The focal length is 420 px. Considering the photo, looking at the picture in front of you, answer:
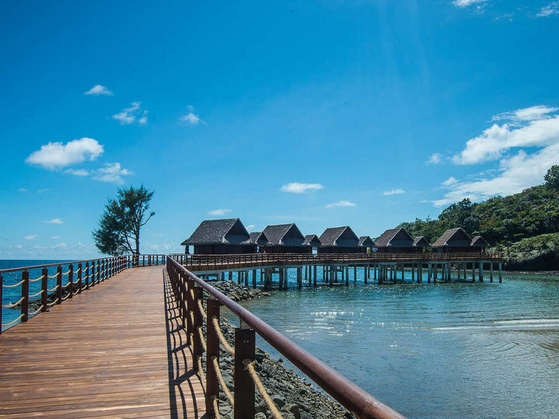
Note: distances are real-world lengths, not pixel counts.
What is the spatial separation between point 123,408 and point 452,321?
54.7 ft

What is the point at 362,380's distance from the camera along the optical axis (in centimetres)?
944

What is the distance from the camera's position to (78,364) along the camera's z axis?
4.86 meters

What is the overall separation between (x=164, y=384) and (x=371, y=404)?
370 centimetres

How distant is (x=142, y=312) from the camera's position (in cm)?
882

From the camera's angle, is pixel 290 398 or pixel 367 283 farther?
pixel 367 283

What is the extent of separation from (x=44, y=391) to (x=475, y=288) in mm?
36885

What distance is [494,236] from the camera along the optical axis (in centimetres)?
6747

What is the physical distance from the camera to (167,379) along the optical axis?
4.33m

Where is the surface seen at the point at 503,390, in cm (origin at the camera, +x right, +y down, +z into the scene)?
(490, 398, 904)

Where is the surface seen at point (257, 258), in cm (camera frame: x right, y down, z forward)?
(-170, 379, 3184)

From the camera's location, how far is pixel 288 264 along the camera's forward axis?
33400 mm

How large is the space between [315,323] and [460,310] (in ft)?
28.8

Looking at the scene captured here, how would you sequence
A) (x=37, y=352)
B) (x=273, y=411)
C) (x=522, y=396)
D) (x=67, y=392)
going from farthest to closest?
(x=522, y=396), (x=37, y=352), (x=67, y=392), (x=273, y=411)

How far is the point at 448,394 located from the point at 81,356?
736cm

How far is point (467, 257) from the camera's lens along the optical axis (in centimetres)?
4326

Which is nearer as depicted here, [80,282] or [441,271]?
[80,282]

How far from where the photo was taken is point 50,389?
397 centimetres

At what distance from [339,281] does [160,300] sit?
3653 cm

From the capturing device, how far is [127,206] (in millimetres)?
42128

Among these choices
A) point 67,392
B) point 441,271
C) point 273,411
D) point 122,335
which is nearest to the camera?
point 273,411

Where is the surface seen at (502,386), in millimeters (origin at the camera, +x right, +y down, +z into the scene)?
(5015, 4000, 9290)

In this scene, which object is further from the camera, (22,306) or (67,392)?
(22,306)
